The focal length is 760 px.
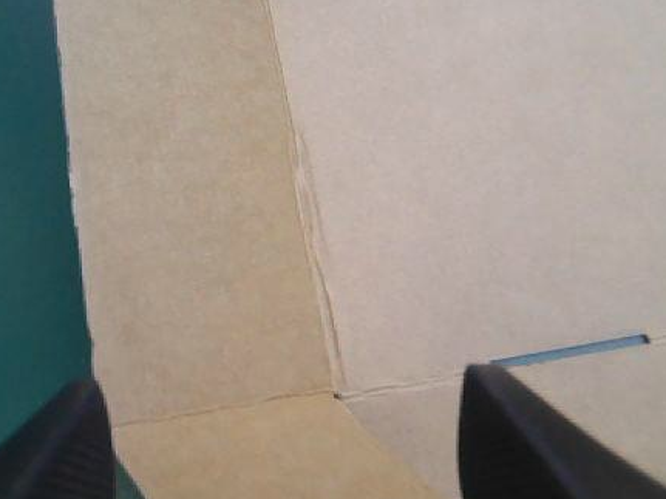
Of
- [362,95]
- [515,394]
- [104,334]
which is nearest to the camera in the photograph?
[515,394]

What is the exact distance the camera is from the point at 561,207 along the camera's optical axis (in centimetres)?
31.9

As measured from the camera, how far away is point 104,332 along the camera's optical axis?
0.804ft

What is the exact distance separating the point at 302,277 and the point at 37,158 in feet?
0.434

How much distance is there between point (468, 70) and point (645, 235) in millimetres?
99

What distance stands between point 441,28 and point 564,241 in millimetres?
108

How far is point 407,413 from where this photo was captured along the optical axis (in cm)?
30.3

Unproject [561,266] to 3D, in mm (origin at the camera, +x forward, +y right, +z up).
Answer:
(314, 90, -7)

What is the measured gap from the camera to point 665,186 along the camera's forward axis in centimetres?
32.0

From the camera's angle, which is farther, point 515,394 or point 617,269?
point 617,269

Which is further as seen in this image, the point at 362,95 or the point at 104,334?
the point at 362,95

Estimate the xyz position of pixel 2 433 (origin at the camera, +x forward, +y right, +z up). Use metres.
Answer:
(0.308, -0.136, -0.076)

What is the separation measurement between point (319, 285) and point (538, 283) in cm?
8.7

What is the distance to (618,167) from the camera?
32.2cm

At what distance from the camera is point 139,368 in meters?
0.251

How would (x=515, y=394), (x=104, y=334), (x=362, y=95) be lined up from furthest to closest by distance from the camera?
(x=362, y=95) > (x=104, y=334) > (x=515, y=394)

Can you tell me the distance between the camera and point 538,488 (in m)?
0.091

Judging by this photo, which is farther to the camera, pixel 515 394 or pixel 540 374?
pixel 540 374

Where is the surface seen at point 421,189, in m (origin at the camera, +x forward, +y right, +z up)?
(0.324, 0.037, 0.025)

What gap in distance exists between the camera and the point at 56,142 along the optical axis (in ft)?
1.102

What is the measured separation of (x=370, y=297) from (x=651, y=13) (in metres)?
0.172

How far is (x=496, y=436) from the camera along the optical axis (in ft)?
0.338

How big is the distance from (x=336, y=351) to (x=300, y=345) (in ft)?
0.048
